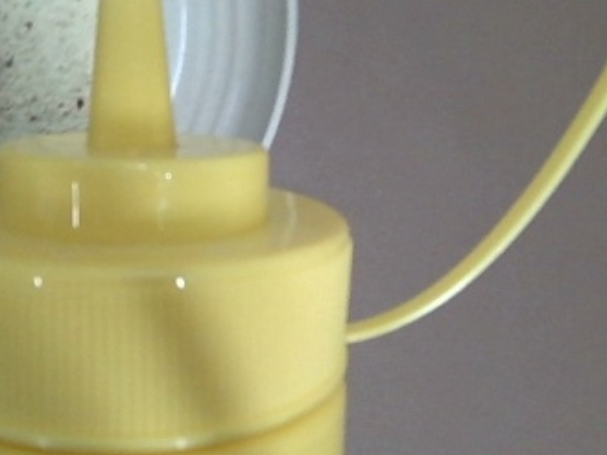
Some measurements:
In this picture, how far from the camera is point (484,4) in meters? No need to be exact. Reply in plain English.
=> Depth: 0.28 m.
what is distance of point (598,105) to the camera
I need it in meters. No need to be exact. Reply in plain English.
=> Approximately 0.30 m.
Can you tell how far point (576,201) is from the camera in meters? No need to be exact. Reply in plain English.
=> It's 0.32 m away.
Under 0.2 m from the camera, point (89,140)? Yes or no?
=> Yes
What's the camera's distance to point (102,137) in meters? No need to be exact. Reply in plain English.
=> Roughly 0.10 m from the viewpoint.
